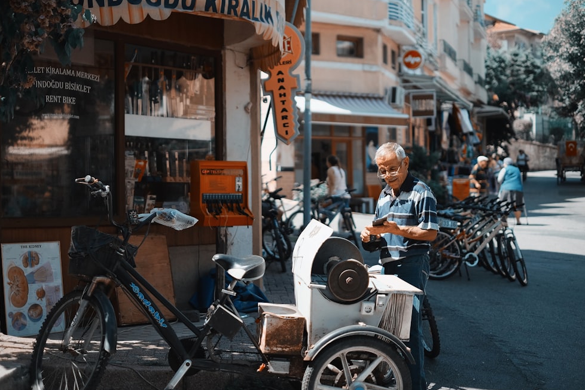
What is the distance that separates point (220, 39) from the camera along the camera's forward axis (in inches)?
318

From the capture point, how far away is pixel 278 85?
30.5ft

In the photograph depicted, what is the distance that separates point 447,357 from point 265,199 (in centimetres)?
583

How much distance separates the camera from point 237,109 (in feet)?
27.0

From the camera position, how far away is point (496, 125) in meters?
50.5

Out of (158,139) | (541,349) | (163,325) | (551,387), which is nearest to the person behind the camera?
(163,325)

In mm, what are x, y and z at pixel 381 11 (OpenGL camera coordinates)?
(3133, 6467, -24570)

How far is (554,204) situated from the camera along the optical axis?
25281 mm

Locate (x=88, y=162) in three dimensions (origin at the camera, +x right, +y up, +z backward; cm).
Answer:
(-207, 33, -709)

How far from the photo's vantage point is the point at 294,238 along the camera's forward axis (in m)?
13.1

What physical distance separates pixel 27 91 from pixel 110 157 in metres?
1.99

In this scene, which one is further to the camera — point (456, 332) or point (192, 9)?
point (456, 332)

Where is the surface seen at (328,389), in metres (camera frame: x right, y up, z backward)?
(0.22, -1.20, -4.31)

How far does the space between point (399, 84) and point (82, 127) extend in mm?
21820

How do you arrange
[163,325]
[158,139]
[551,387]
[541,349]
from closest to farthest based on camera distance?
[163,325] → [551,387] → [541,349] → [158,139]

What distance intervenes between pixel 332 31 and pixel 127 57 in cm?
1730

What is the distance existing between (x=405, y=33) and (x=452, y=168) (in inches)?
283

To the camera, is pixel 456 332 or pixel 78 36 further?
pixel 456 332

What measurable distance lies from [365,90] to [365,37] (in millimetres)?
1884

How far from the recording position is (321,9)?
912 inches

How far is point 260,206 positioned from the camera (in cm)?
859

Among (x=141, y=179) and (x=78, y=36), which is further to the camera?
(x=141, y=179)

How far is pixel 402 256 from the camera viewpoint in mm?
4854
